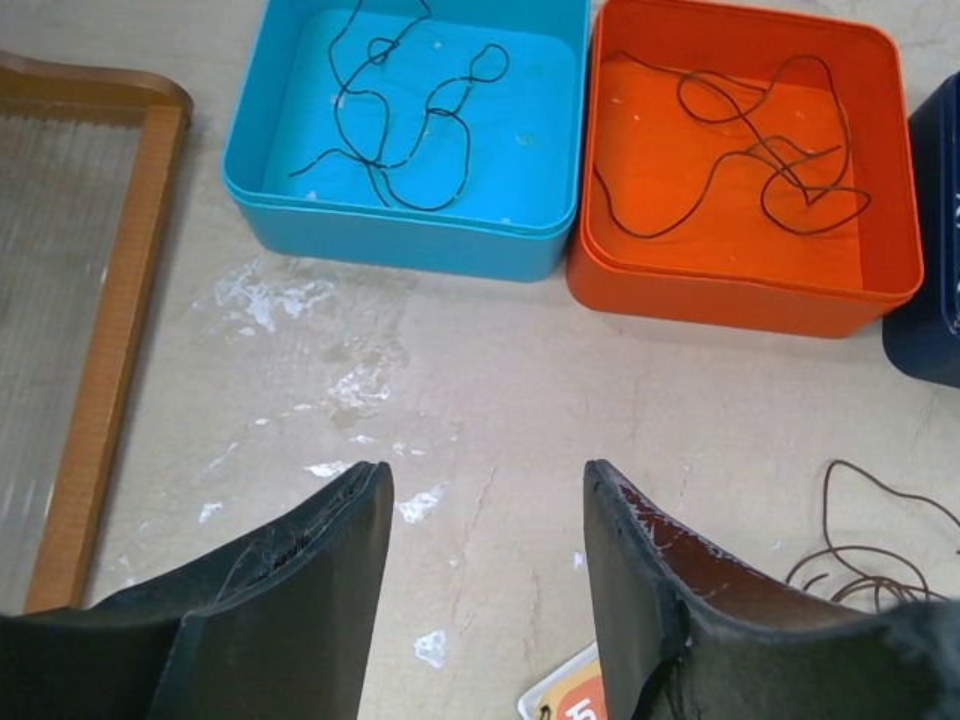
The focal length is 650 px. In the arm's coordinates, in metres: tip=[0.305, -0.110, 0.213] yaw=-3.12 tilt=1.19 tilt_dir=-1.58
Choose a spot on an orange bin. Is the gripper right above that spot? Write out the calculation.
Orange bin: pixel (789, 258)
Where the gripper would land: (472, 547)
Error right in the image ≈ 0.191 m
Error up in the image ≈ 0.172 m
Image right, in the arm's axes = (cos(yaw), sin(yaw)) = (cos(-3.12), sin(-3.12)) = (-1.000, -0.022)
Image up, in the arm's axes = (-sin(yaw), cos(yaw)) = (0.022, -1.000)
Move = error right × image right + error up × image up = 0.191 × (-1.000, -0.022) + 0.172 × (0.022, -1.000) = (-0.187, -0.176) m
Goal = tip + move = (0.305, -0.110) + (-0.187, -0.176) = (0.118, -0.286) m
Distance to move = √((-0.187)² + (-0.176)²) = 0.257 m
Lined up (within 0.02 m)? 0.257 ≥ 0.02, so no
